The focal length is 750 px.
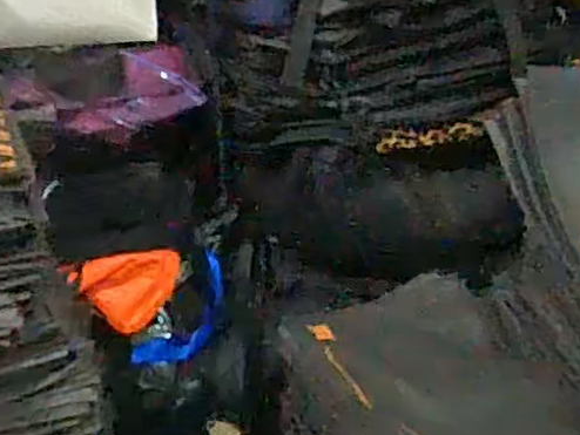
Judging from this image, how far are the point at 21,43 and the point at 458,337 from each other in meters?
0.66

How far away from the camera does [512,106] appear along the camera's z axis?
934mm

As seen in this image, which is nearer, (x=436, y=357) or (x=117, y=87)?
(x=117, y=87)

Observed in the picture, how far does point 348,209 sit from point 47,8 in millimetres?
483

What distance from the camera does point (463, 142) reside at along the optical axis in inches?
38.32

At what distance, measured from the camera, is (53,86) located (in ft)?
2.85

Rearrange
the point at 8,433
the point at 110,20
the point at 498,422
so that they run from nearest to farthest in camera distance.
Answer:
the point at 8,433
the point at 110,20
the point at 498,422

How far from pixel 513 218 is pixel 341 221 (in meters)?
0.24

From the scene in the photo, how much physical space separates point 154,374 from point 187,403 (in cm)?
6.8

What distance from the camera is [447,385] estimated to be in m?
1.03

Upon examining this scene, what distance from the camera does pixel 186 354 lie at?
41.92 inches

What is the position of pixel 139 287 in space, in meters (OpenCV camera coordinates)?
(-0.183, 0.084, 0.927)

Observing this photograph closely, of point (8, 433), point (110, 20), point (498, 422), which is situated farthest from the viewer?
point (498, 422)

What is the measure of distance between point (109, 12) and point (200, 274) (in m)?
0.39

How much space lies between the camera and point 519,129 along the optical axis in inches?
36.56

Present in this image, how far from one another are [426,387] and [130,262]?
44.7 centimetres

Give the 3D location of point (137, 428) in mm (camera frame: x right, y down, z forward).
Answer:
(-203, 280, 1036)

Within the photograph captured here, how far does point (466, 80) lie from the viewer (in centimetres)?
94.2

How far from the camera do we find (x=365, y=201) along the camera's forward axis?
1.06m

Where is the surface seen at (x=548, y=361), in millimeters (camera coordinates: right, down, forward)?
(320, 176, 932)

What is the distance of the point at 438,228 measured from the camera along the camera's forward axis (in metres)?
1.02

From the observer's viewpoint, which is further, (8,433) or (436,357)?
(436,357)

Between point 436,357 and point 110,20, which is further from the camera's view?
point 436,357
